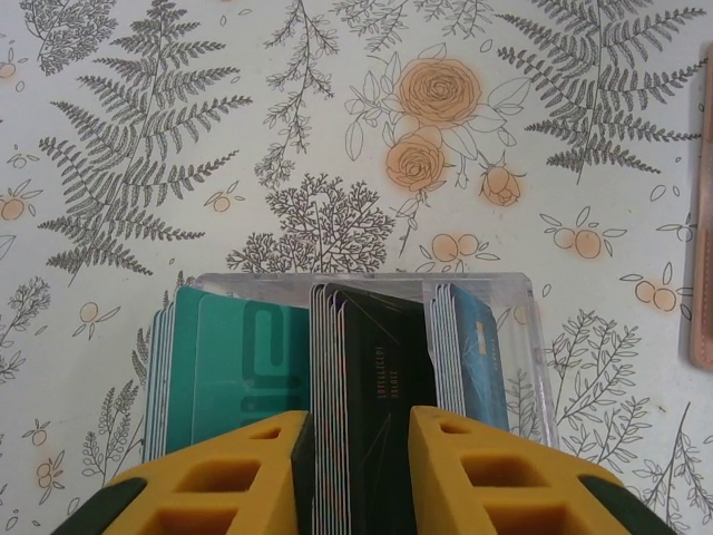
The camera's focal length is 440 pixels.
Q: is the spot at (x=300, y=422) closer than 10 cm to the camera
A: Yes
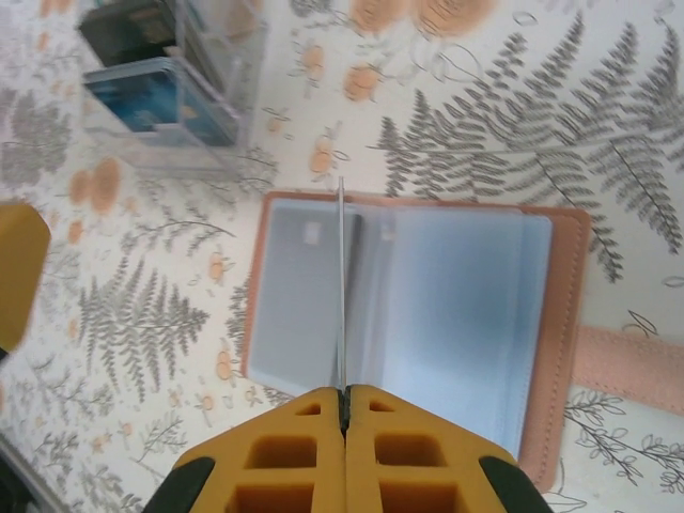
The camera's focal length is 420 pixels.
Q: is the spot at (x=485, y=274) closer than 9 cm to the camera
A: No
